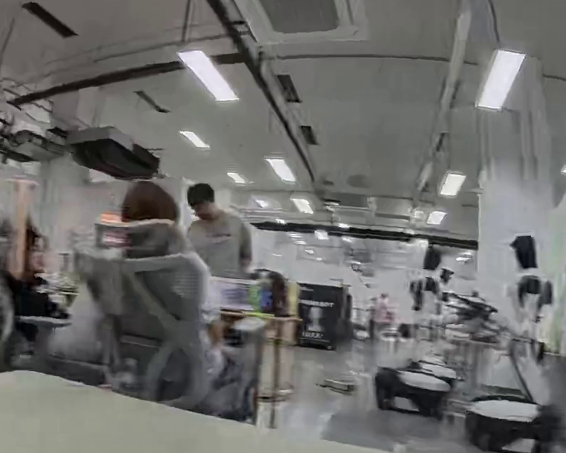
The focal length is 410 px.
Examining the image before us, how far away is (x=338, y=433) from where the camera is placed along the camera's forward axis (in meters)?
2.644

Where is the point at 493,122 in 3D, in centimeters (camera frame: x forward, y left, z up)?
(599.1, -335.2, 175.3)

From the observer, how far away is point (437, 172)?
7582mm

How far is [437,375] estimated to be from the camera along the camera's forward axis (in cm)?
372.6

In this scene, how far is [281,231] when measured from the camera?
318.53 inches

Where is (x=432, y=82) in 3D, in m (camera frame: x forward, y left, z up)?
(6.433, -2.519, 2.428)

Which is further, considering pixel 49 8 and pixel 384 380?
pixel 49 8

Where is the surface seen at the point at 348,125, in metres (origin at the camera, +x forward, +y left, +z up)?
(7.890, -1.293, 1.960)

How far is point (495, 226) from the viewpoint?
5707 millimetres

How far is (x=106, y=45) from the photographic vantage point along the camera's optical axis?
239.65 inches

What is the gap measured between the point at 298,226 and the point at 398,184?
219.6 cm

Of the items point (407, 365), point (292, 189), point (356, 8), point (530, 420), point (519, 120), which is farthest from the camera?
point (292, 189)

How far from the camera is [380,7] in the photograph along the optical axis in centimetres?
520.0

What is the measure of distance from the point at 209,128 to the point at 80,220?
312.5 centimetres

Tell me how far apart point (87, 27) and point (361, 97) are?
469.5cm

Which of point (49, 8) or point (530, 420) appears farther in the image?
point (49, 8)

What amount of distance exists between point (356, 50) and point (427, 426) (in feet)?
18.020

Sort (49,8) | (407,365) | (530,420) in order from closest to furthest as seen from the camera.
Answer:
(530,420), (407,365), (49,8)

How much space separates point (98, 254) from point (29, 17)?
5973mm

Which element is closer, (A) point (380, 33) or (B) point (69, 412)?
(B) point (69, 412)

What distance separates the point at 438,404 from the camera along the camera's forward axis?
3.352 metres

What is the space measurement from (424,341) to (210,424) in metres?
3.171

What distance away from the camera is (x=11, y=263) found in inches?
64.96
